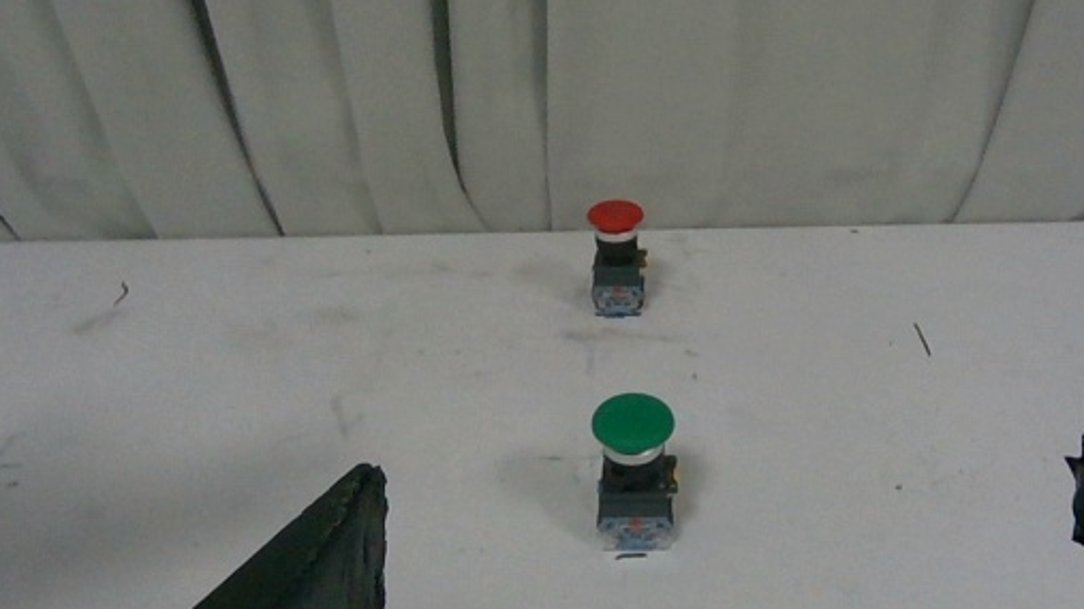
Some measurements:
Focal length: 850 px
Q1. If the robot picked up the red-capped button seen at (616, 214) and carried it to the green-capped button seen at (631, 422), would that object end up farther from the camera or closer to it than where it started?
A1. closer

Q2. Looking at the gripper camera image, is the green-capped button seen at (631, 422) narrower than 6.3 cm? (yes/no)
A2. yes

Q3. If you start at the red-capped button seen at (616, 214) and move toward the green-capped button seen at (631, 422) in the picture, do you go down or up?
A3. down

